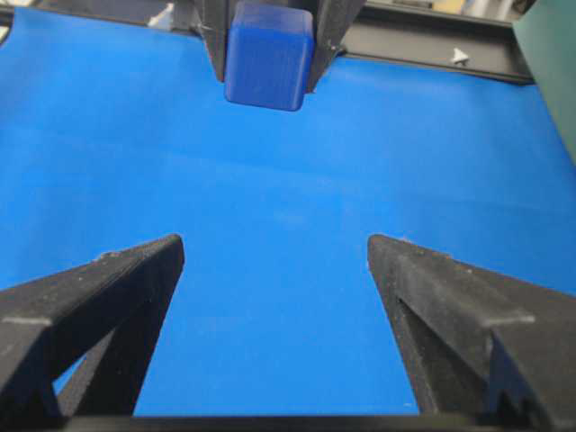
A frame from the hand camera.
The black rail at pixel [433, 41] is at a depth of 82 cm.
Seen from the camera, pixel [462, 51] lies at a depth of 81 cm.
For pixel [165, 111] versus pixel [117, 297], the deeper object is pixel [165, 111].
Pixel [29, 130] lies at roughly 56 cm from the camera.
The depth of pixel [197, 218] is 52 cm.
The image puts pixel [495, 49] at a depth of 84 cm.
